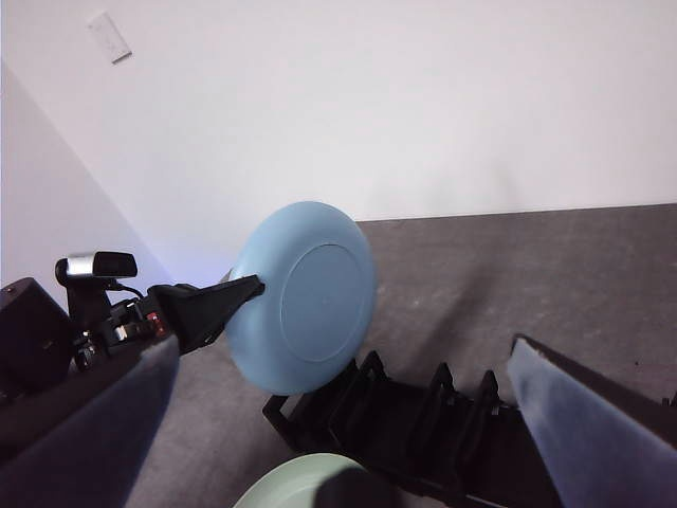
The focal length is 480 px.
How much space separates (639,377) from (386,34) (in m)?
0.539

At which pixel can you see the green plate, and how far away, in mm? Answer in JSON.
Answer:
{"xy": [308, 486], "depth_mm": 496}

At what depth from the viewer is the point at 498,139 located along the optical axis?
0.723 meters

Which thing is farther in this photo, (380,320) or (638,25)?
(380,320)

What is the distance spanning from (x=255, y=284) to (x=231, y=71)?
2.042 ft

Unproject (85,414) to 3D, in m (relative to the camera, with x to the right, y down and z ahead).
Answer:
(-0.040, 0.025, 0.073)

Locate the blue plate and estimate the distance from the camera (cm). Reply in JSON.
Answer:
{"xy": [308, 297], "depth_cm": 40.2}

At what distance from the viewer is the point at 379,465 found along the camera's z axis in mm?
498

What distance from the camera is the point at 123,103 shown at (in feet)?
3.398

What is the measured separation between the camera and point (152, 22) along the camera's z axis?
85.1cm

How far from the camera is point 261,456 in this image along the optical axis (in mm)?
68

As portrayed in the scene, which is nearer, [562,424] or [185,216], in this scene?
[562,424]

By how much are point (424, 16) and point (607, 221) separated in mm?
385

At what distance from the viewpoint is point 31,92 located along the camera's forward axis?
1157 millimetres

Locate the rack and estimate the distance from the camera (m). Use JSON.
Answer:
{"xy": [423, 424], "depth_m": 0.084}

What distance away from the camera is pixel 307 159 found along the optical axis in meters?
0.925

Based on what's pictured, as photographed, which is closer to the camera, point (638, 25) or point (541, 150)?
point (638, 25)

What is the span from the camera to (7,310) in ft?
0.977

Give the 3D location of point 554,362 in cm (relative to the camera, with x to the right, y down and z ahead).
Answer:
(4.0, 2.1, 9.2)

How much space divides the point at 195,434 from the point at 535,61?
0.689 metres
